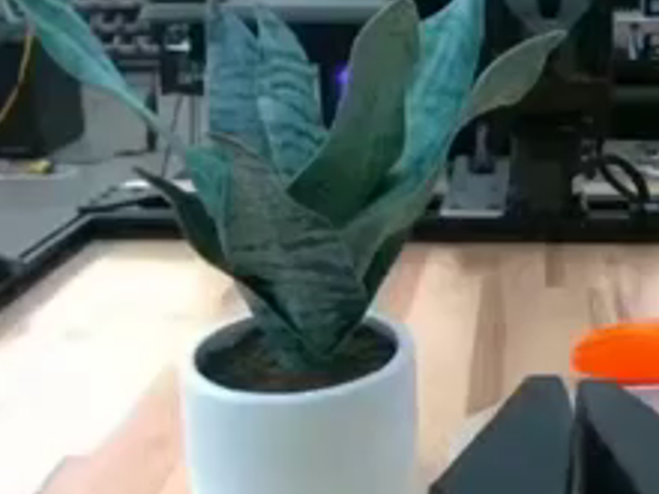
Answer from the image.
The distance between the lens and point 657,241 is 70.5cm.
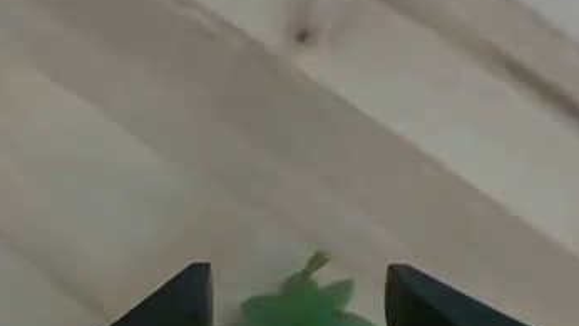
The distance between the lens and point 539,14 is 19.1cm.
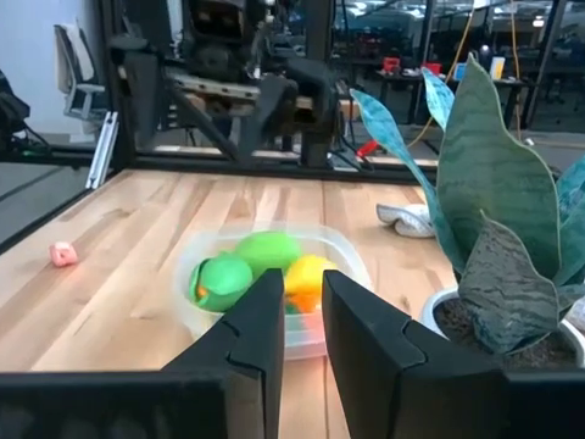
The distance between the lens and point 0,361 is 29.9cm.
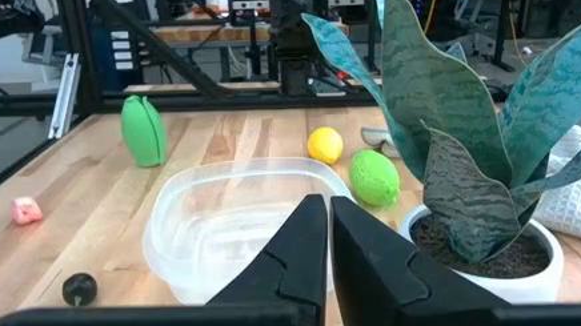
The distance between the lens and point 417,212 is 30.2cm.
